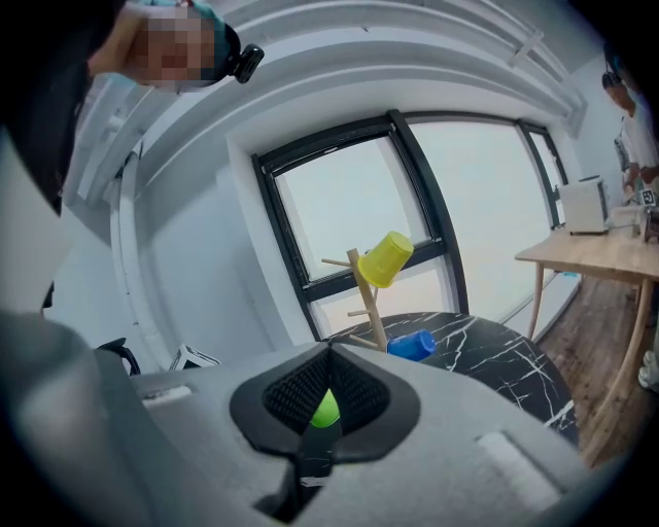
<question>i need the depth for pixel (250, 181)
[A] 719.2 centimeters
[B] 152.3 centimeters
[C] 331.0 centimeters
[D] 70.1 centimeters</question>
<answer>[D]</answer>
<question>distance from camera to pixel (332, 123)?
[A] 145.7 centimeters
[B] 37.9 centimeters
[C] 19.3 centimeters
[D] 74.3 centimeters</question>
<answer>[D]</answer>
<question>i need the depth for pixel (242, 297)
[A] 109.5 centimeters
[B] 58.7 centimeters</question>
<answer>[B]</answer>
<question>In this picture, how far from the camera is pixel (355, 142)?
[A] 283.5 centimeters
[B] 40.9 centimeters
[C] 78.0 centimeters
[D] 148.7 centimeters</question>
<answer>[C]</answer>
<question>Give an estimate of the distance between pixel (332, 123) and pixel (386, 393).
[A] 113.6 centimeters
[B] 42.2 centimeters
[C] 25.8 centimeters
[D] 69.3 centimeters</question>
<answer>[A]</answer>
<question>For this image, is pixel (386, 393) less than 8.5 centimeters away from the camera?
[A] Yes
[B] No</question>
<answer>[A]</answer>
